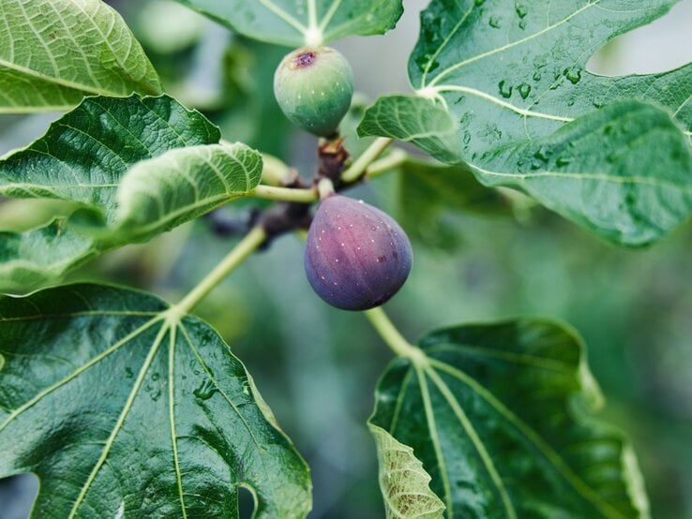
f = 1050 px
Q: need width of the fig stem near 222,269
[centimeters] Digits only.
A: 0.6
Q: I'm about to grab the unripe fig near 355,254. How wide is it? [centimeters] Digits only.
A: 4.1
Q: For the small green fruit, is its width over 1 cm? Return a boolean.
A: true
